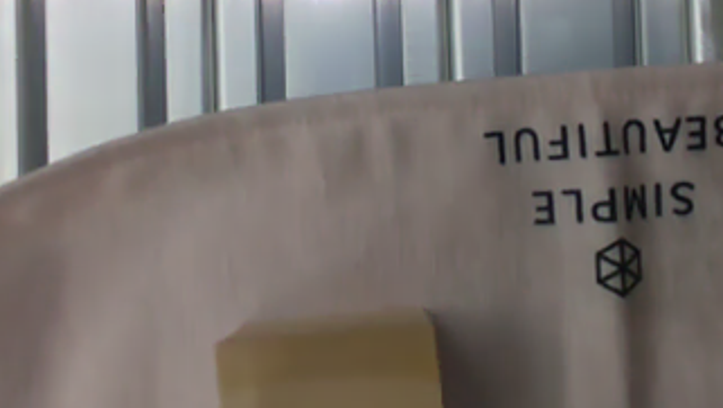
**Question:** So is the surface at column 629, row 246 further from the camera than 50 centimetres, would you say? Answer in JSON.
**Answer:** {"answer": false}

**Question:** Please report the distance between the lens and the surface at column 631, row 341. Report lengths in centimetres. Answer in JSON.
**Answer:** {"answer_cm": 33.2}

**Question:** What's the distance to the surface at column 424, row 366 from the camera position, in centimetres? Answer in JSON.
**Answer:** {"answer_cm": 27.6}

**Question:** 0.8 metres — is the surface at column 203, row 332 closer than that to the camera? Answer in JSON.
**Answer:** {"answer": true}

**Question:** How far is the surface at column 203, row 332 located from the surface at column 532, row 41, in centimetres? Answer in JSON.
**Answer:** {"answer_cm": 14.5}

